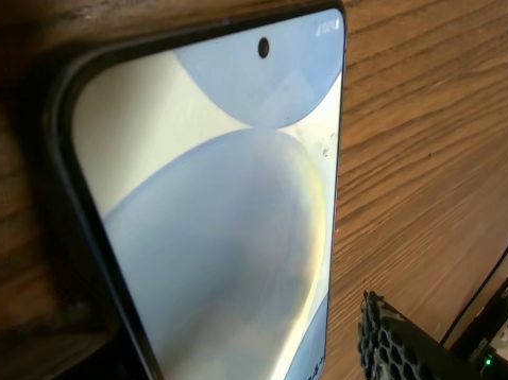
Q: in the tool frame, how should the end effector translate to align with the phone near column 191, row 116?
Answer: 1 in left / 2 in up
what is distance of the phone to the camera
Answer: 3 in
